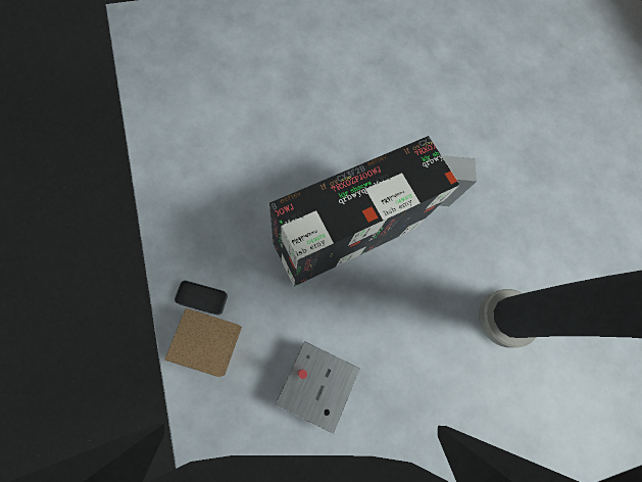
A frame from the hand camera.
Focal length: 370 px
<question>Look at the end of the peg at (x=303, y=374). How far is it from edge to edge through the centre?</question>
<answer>Roughly 1 centimeter.</answer>
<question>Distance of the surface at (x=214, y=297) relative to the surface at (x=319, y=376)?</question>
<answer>Roughly 20 centimeters.</answer>
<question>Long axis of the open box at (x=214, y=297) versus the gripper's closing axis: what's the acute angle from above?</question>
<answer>Roughly 14°.</answer>
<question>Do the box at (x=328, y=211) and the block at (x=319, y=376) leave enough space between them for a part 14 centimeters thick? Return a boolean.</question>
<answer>False</answer>
